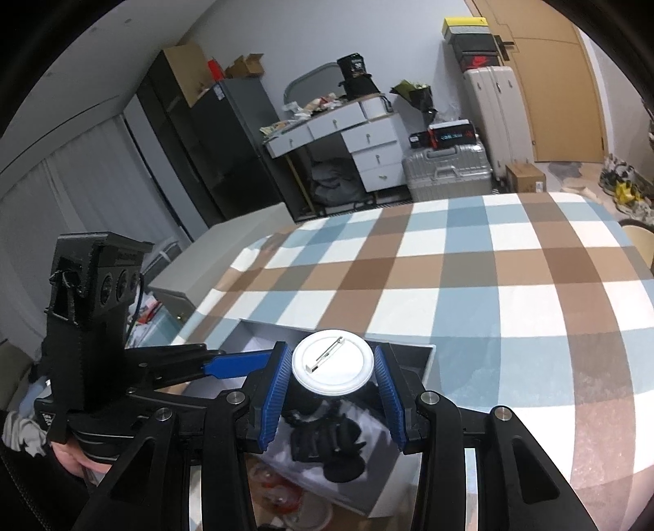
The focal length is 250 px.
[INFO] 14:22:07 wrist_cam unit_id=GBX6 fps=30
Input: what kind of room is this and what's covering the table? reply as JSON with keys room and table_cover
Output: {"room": "bedroom or home room with a desk and wardrobe", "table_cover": "checkered cloth in blue, brown and white"}
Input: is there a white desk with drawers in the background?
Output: Yes, there's a white desk with drawers near the back wall.
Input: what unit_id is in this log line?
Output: The unit_id is GBX6.
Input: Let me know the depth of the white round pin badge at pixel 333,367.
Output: 12.1 centimeters
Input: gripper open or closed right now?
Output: The gripper is partly open, with its blue-padded fingers apart on either side of a round white object.
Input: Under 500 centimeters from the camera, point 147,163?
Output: yes
